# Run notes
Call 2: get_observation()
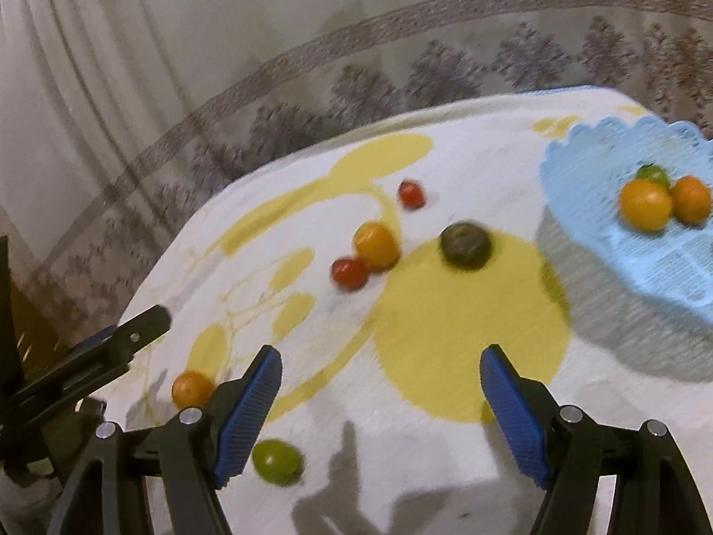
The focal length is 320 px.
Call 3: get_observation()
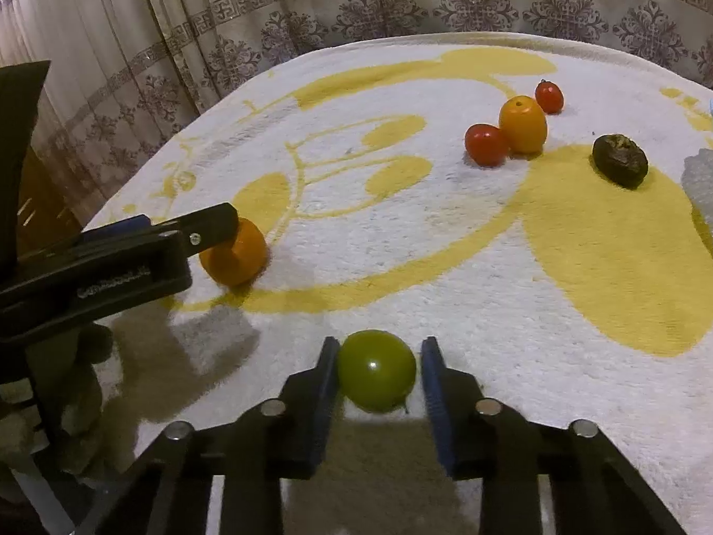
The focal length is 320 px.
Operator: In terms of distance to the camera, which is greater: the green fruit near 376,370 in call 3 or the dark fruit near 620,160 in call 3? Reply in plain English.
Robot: Between the green fruit near 376,370 in call 3 and the dark fruit near 620,160 in call 3, the one lying at greater depth is the dark fruit.
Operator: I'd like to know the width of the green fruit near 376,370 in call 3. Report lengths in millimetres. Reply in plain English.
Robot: The green fruit near 376,370 in call 3 is approximately 28 millimeters in width.
